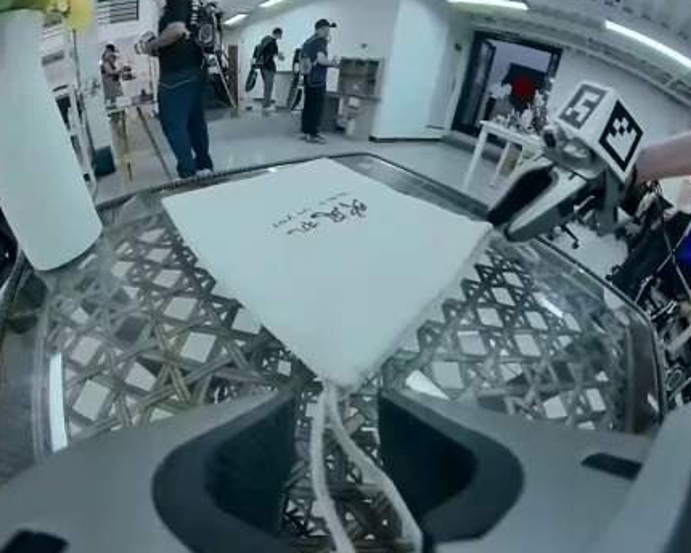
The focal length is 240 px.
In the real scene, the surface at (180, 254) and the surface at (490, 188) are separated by 11.4 ft, point to point.
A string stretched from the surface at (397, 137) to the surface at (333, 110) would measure 4.0 ft.
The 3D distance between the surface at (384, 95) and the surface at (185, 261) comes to 13.5 ft.
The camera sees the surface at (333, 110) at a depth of 11.8 ft.
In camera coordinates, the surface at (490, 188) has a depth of 9.1 ft.
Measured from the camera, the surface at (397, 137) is 12.9 ft away.
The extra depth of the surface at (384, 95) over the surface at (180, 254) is 9.7 ft.
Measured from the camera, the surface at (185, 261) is 0.7 ft away.
